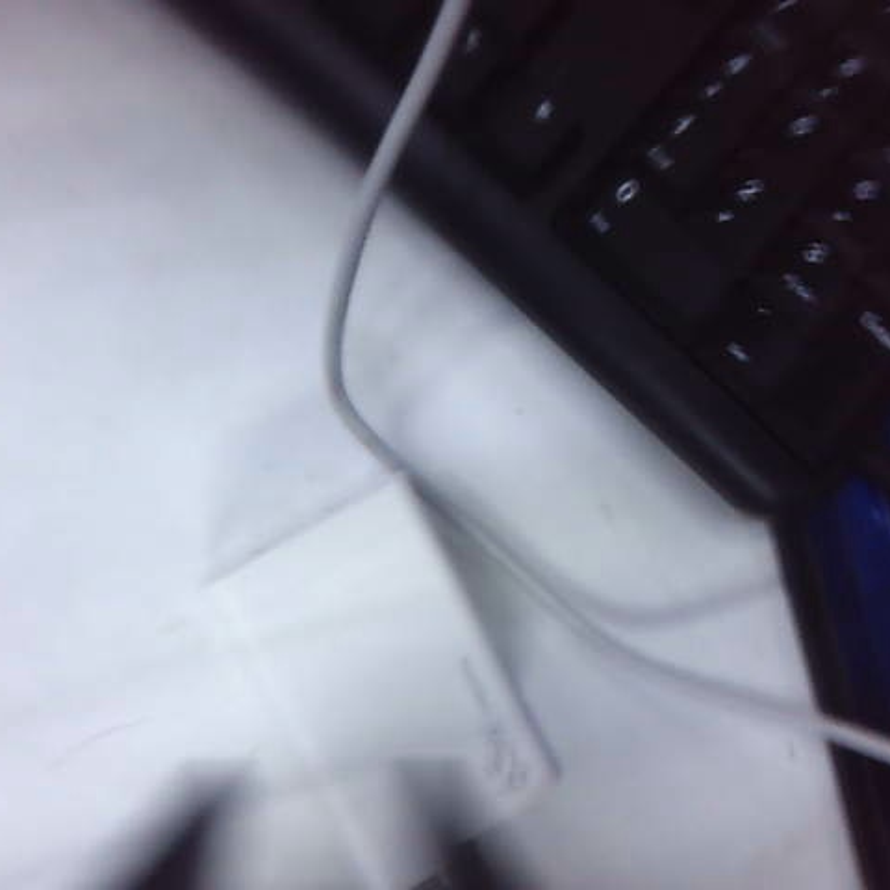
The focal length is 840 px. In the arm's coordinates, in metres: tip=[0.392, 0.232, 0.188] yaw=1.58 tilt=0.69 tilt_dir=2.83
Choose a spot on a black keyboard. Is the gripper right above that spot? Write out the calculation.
Black keyboard: at (724, 193)
Spot straight below the gripper: (267, 661)
Error right in the picture ≈ 0.090 m
Error up in the picture ≈ 0.098 m
Picture right, in the arm's axes = (cos(yaw), sin(yaw)) = (cos(1.58), sin(1.58)) = (-0.009, 1.000)
Picture up, in the arm's axes = (-sin(yaw), cos(yaw)) = (-1.000, -0.009)
Move = error right * picture right + error up * picture up = 0.090 * (-0.009, 1.000) + 0.098 * (-1.000, -0.009) = (-0.099, 0.089) m
New position = tip + move = (0.392, 0.232) + (-0.099, 0.089) = (0.293, 0.321) m
Distance to move = sqrt((-0.099)^2 + 0.089^2) = 0.133 m
Lined up (within 0.02 m)? 0.133 >= 0.02, so no
